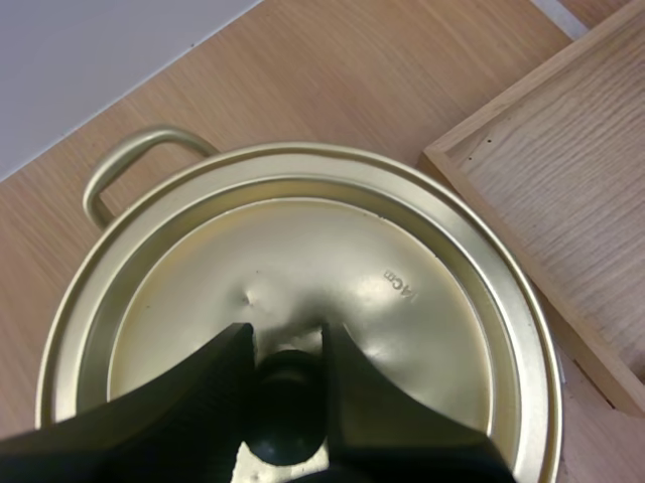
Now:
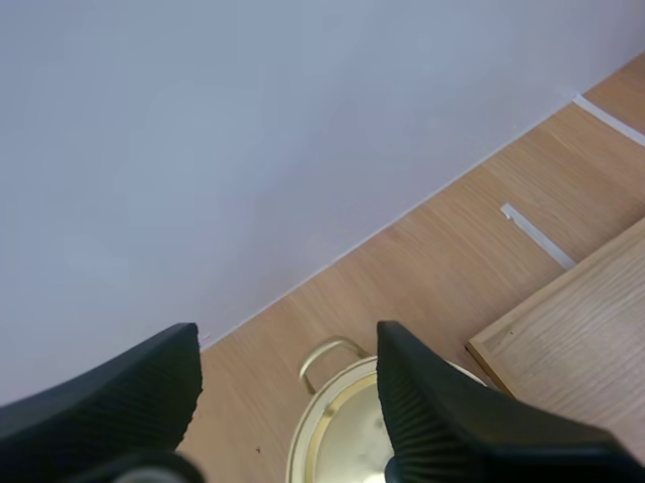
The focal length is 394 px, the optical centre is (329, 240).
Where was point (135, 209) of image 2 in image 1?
out of view
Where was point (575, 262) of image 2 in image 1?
[588, 27]
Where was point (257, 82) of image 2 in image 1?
out of view
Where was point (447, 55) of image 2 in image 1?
out of view
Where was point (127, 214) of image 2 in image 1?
out of view
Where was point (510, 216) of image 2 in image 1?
out of view
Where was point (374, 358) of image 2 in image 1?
[244, 164]
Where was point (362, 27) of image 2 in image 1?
out of view
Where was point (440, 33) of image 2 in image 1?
out of view
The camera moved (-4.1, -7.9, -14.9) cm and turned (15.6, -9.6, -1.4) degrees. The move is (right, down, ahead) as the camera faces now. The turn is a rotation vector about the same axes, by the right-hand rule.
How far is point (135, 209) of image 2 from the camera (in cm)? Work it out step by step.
Match in image 1: out of view, so can't triangulate
Estimated depth: about 23.5 cm
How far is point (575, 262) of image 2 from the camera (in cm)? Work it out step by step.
Match in image 1: (588, 27)
Lens distortion: small
Corrected for the turn = (588, 27) rotated by (-15.6, 9.6, 1.4) degrees = (664, 140)
Parallax in y = 140 - 262 = -122 px
Pixels from centre = 140 - 240 = -100 px
Depth = (focal length * move down - pixels from centre * move ahead) / parallax = (394 * (-7.9) - (-100) * (-14.9)) / (-122) = (-3112.6 - 1490) / (-122) = -4602.6 / (-122) = 37.7 cm
